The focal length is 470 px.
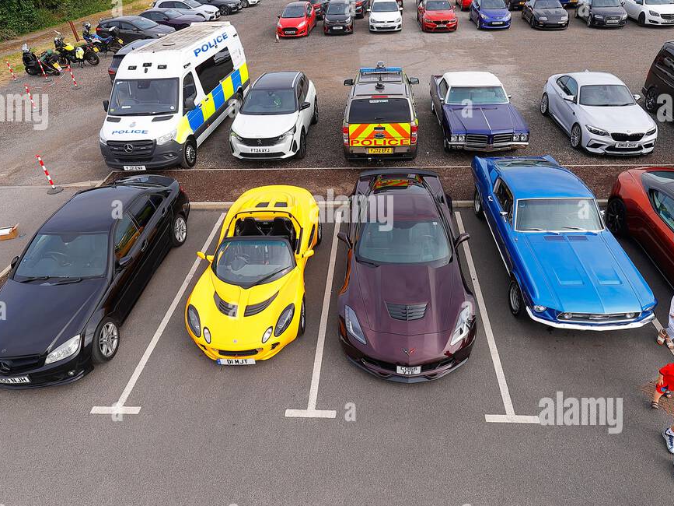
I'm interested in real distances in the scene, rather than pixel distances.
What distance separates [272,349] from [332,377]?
927 mm

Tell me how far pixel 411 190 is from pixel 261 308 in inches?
129

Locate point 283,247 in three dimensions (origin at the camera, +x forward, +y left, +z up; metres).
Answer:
(7.35, 0.83, 0.09)

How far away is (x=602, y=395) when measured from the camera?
236 inches

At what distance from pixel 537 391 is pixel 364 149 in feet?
22.9

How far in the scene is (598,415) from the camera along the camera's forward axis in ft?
19.0

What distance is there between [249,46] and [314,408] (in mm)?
20709

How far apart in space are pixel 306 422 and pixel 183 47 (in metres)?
10.8

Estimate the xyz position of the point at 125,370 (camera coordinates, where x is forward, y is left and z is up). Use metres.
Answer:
(6.84, 3.04, -1.69)

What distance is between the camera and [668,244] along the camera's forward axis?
7.18 meters

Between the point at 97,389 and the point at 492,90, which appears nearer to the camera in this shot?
the point at 97,389

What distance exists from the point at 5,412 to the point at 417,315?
5.67 meters

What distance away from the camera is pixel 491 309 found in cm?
749

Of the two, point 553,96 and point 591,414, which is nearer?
point 591,414

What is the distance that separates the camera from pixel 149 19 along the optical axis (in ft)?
78.8

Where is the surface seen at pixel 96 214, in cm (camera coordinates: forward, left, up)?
(776, 393, 64)

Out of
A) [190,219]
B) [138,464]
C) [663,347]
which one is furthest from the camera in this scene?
[190,219]

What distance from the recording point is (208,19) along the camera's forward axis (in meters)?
26.5

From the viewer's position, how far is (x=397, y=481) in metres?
5.24

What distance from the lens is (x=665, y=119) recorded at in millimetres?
12789

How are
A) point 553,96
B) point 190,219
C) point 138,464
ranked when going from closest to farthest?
1. point 138,464
2. point 190,219
3. point 553,96

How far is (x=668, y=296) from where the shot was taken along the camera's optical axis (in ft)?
24.5

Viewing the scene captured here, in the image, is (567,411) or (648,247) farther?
(648,247)
